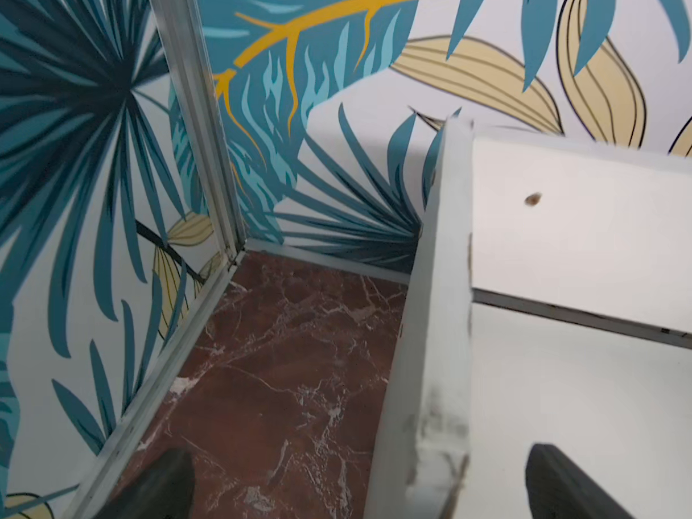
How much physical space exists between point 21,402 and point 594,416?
435mm

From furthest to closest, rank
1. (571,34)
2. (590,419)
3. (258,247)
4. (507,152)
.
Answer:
(258,247) > (571,34) > (590,419) > (507,152)

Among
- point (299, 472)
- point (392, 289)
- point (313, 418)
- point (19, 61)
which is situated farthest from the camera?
point (392, 289)

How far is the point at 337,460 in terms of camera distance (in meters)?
0.41

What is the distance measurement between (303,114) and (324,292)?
0.753ft

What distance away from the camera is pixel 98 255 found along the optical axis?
389mm

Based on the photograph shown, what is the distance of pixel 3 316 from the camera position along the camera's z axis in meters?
0.31

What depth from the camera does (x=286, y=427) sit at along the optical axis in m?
0.43

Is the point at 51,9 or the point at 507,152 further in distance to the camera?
the point at 51,9

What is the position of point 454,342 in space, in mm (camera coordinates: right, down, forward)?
(25, 18, 89)

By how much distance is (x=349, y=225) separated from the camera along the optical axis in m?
0.56

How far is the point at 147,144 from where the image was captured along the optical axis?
0.42m

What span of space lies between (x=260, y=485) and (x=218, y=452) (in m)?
0.06

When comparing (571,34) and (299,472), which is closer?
(571,34)

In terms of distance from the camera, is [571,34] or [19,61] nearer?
[19,61]

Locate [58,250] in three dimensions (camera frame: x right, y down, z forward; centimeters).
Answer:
(-25.2, -0.8, 34.3)

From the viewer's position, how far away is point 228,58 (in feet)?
1.43

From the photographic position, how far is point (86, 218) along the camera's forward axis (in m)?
0.36

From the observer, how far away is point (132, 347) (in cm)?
47.4

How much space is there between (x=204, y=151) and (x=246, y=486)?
1.217 ft

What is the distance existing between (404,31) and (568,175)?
28.6cm

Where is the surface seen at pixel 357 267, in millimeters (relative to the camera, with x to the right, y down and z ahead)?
(18, 11, 582)

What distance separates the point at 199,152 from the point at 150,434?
0.32 meters
